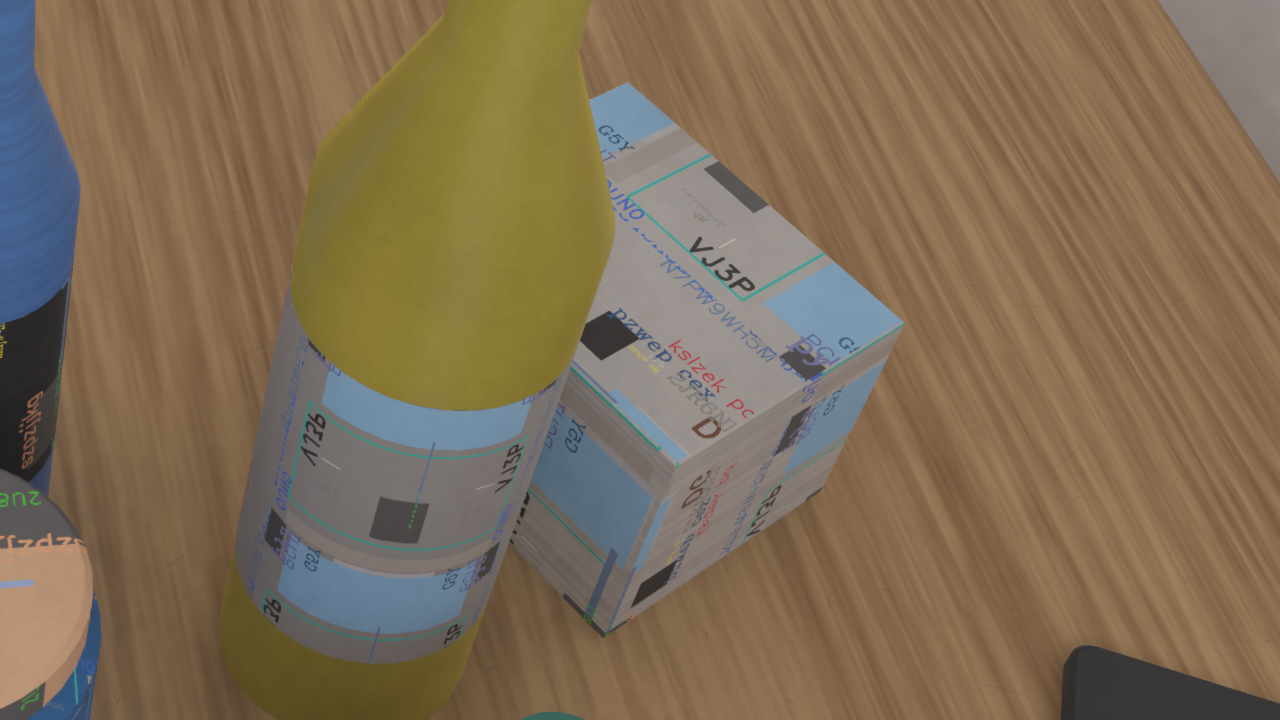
Work out which of the point at column 962, row 589 and the point at column 358, row 508 is closer to the camera. Use a full sentence.

Of the point at column 962, row 589 and the point at column 358, row 508, the one in front from the camera's view is the point at column 358, row 508.

How far does the camera sit from the point at column 1006, row 635? Use a full sentence.

The range from the camera to the point at column 1006, row 635 is 741 millimeters.

Which one is less deep in the scene, the point at column 536, row 489 or the point at column 478, row 508? Use a full sentence.

Looking at the point at column 536, row 489 and the point at column 478, row 508, what sits nearer the lens is the point at column 478, row 508.

